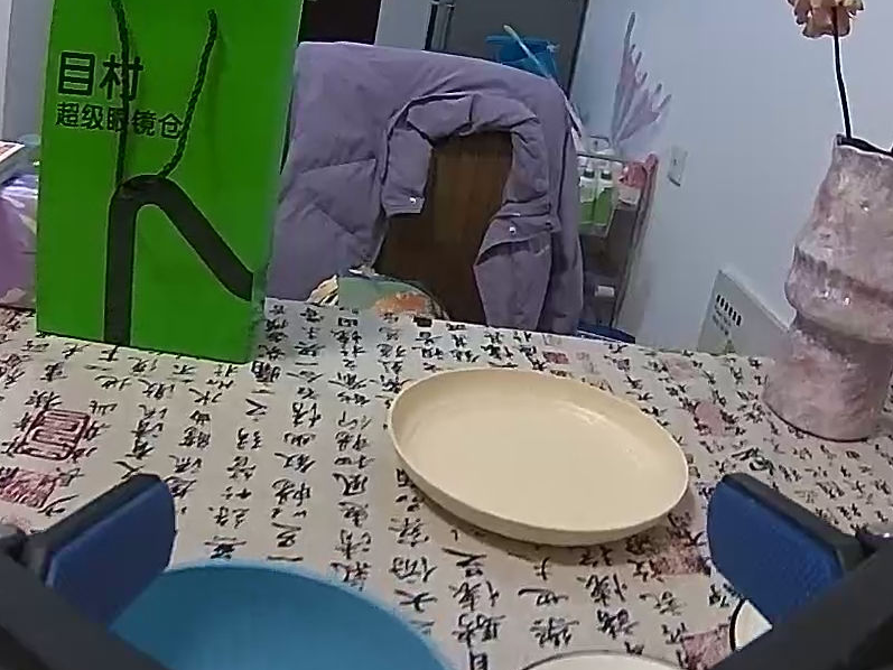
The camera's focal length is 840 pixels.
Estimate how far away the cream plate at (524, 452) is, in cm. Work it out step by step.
True span ≈ 20.2 cm
Opposite edges: (390, 425), (686, 489)
Apparent span = √((686 − 390)² + (489 − 425)²) = 303 px
Distance from the camera = focal length × true span ÷ apparent span = 840 × 20.2 ÷ 303 = 56.0 cm
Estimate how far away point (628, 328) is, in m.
2.25
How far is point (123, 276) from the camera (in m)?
0.60
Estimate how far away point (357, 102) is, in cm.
128.1
